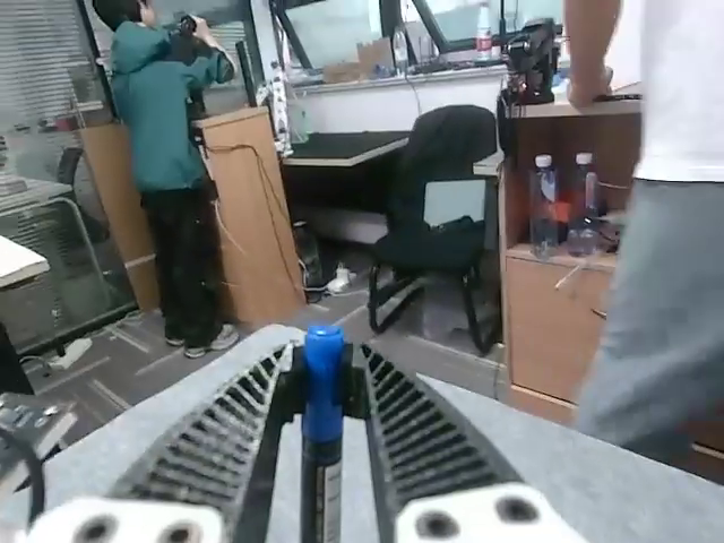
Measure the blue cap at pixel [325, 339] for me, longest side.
I'd put the blue cap at pixel [325, 339] at 2.9 centimeters.
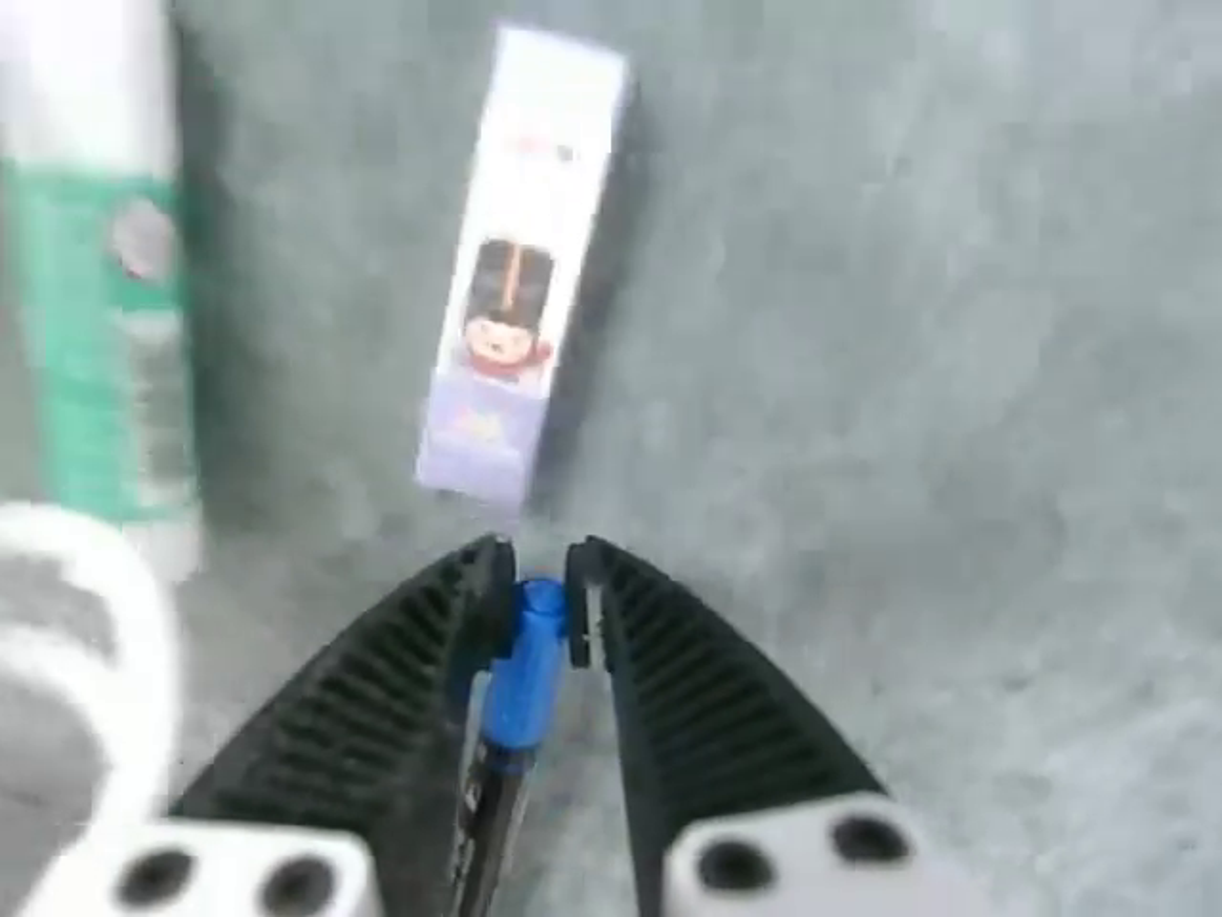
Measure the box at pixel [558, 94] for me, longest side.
I'd put the box at pixel [558, 94] at 6.1 centimeters.
